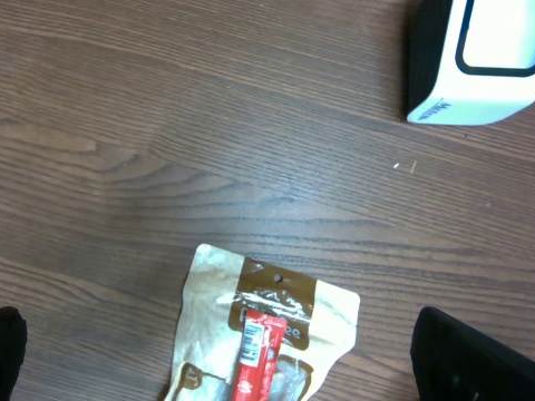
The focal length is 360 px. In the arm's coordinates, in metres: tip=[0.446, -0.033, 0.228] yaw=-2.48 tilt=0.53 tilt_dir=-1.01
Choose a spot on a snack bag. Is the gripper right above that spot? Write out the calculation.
Snack bag: pixel (235, 284)
Spot straight below the gripper: (198, 257)
Gap right in the image ≈ 0.033 m
Gap up in the image ≈ -0.023 m
Image right, in the arm's axes = (cos(yaw), sin(yaw)) = (cos(-2.48), sin(-2.48)) = (-0.789, -0.614)
Image up, in the arm's axes = (-sin(yaw), cos(yaw)) = (0.614, -0.789)
Move = gap right × image right + gap up × image up = 0.033 × (-0.789, -0.614) + (-0.023) × (0.614, -0.789) = (-0.040, -0.002) m
New position = tip + move = (0.446, -0.033) + (-0.040, -0.002) = (0.406, -0.035) m
Distance to move = √((-0.040)² + (-0.002)²) = 0.040 m
Lined up (within 0.02 m)? 0.040 ≥ 0.02, so no
